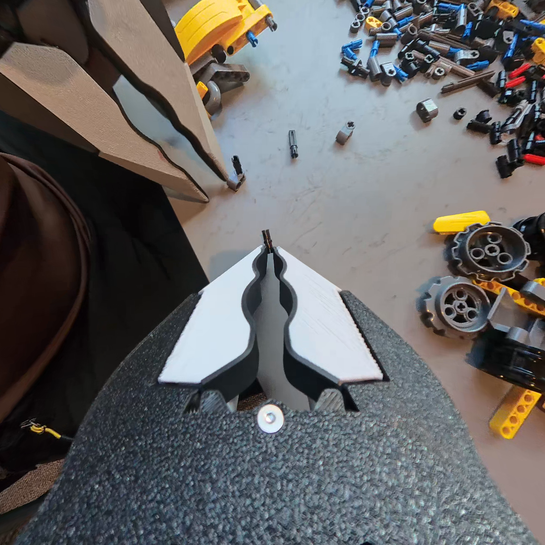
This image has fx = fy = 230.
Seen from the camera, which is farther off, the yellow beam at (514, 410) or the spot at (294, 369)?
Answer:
the yellow beam at (514, 410)
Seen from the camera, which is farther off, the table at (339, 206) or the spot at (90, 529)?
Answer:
the table at (339, 206)
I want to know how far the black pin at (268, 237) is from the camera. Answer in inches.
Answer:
5.9 in
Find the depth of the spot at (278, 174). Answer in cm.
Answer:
17.1 cm
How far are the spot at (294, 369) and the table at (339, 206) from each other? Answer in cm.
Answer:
13.0 cm
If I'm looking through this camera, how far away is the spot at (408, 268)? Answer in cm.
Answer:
15.9 cm
